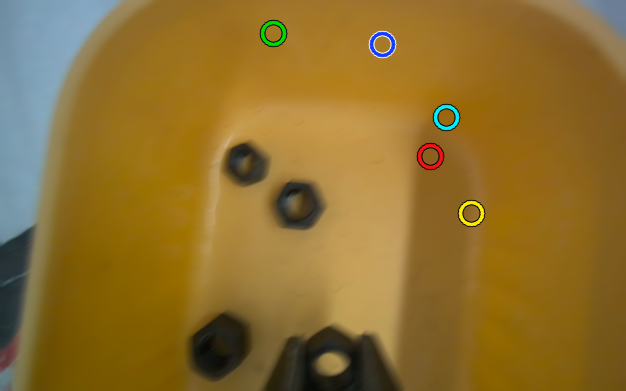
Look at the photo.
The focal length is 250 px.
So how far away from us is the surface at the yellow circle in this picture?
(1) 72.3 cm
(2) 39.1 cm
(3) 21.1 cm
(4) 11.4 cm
4
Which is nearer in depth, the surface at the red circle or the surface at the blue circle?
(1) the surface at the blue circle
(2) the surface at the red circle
1
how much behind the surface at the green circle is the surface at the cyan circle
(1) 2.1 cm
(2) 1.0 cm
1
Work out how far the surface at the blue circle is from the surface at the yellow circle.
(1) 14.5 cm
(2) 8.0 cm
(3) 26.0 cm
2
